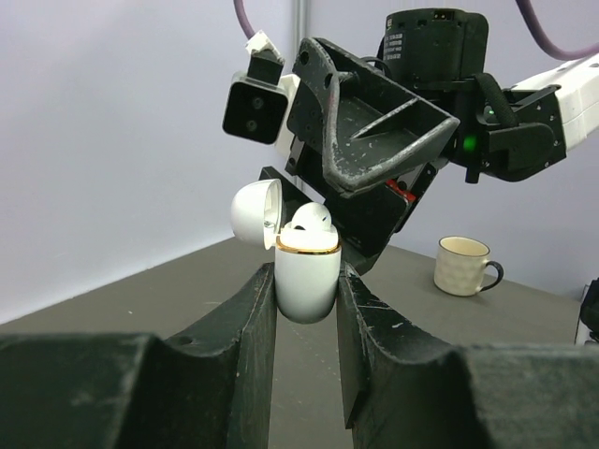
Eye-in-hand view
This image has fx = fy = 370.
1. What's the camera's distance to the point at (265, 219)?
Estimated at 0.13 m.
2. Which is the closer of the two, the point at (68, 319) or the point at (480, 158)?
That would be the point at (480, 158).
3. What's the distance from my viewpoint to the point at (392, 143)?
I'd estimate 0.17 m.
